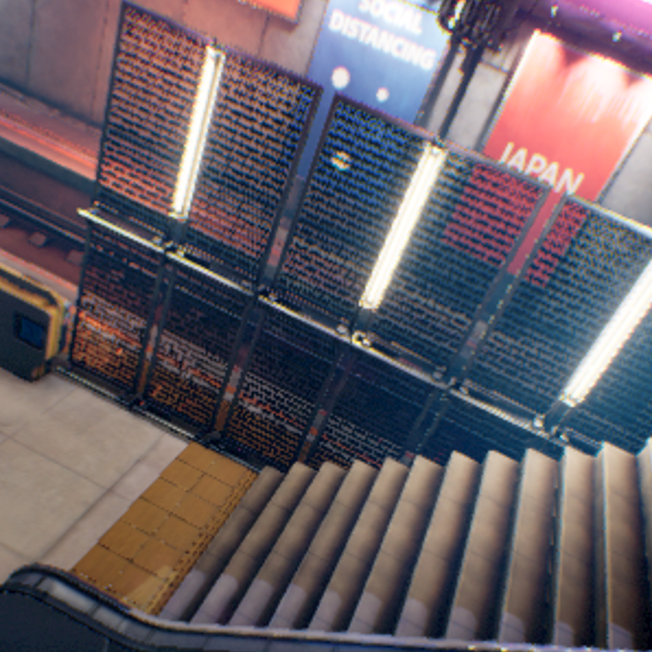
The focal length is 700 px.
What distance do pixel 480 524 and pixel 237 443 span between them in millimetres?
4046

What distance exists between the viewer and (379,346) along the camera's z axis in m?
8.71

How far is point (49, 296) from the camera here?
938 centimetres

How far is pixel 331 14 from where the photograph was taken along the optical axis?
643 inches

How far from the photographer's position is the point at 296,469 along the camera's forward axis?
30.6 ft

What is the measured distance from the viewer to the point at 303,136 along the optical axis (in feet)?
27.1

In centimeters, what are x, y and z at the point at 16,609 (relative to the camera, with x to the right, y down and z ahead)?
(-270, 246, 554)

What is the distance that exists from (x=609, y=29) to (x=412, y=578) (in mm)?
12761

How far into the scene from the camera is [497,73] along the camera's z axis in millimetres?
16407

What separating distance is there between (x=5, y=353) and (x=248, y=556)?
4775 millimetres

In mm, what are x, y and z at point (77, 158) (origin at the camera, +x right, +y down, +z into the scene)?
(-6119, -3889, 17767)

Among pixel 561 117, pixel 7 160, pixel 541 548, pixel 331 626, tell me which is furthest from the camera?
pixel 7 160

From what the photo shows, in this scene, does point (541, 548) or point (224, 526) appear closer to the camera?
point (541, 548)

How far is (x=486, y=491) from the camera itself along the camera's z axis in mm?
7776

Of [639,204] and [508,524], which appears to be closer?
[508,524]

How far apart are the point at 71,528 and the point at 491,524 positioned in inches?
188

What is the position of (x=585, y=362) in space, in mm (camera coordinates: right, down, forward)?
(2858, 490, 8133)

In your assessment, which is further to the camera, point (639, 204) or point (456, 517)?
point (639, 204)

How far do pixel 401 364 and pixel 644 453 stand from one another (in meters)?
2.89

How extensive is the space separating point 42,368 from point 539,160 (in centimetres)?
1119

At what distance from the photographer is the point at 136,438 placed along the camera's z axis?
31.2 feet

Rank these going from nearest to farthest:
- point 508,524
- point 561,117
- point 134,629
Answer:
1. point 134,629
2. point 508,524
3. point 561,117

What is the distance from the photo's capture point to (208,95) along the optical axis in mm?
8402
